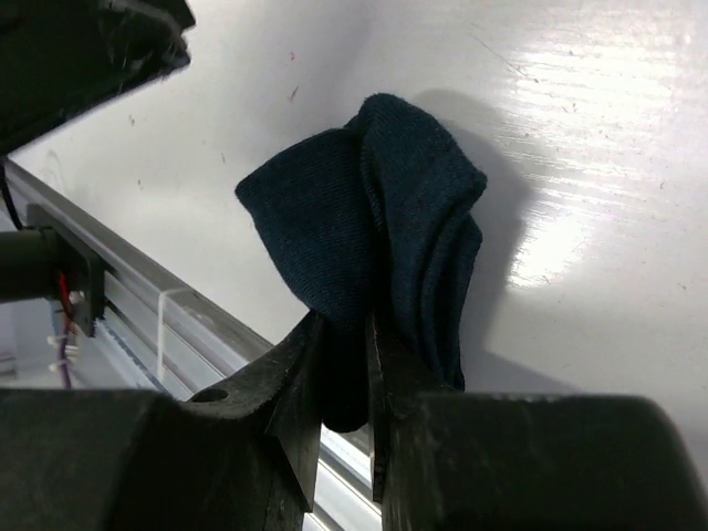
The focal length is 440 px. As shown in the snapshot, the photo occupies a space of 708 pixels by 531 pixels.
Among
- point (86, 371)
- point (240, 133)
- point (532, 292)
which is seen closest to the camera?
point (532, 292)

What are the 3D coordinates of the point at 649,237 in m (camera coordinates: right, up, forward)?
(0.065, 0.006, 0.098)

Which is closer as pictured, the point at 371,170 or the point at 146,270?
the point at 371,170

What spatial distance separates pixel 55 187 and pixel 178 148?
0.266 meters

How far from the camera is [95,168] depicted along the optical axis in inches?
13.34

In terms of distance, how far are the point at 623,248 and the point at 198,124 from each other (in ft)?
0.672

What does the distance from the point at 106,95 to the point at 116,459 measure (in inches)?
4.49

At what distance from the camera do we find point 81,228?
14.75 inches

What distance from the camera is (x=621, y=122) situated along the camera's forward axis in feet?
0.326

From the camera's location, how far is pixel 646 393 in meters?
0.102

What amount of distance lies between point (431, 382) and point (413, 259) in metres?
0.041

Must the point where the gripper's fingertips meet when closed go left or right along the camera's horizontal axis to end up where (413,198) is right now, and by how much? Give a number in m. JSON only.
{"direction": "right", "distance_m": 0.019}

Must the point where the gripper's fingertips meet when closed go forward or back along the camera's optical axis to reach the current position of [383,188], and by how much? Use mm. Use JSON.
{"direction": "back", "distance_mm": 20}

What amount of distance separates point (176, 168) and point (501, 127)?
7.68 inches

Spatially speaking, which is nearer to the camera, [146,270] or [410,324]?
[410,324]

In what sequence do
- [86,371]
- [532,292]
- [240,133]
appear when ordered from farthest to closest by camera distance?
[86,371] → [240,133] → [532,292]

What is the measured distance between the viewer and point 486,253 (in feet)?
0.413

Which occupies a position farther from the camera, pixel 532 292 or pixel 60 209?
pixel 60 209

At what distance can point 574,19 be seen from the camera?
0.339ft

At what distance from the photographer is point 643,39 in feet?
0.311

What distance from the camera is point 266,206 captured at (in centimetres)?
14.0

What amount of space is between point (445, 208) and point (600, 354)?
0.053 m

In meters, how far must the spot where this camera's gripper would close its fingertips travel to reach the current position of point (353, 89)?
0.080

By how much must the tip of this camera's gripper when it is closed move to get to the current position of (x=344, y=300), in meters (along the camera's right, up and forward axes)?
(0.000, 0.007, -0.017)

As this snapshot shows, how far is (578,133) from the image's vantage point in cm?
10.6

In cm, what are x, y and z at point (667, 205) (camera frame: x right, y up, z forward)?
(6.7, 1.3, 9.5)

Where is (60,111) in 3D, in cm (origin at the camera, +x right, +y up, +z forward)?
(-8.0, 4.0, 11.3)
